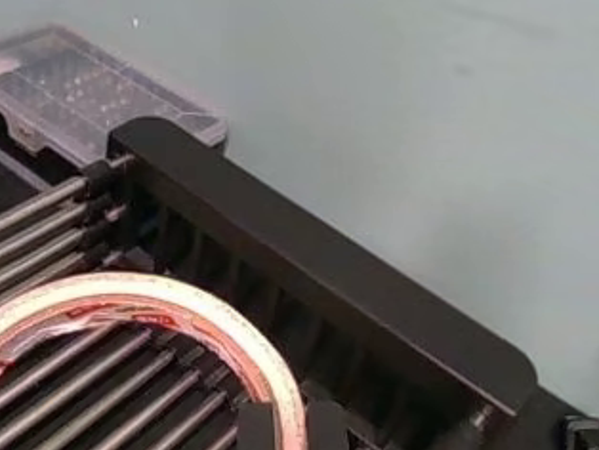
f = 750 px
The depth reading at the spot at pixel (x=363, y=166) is 40.5 centimeters.
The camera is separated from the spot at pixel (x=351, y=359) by 31.4 centimeters.
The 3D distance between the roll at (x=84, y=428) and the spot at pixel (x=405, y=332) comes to 14.0 centimeters.
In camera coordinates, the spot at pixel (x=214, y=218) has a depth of 32.5 centimeters.
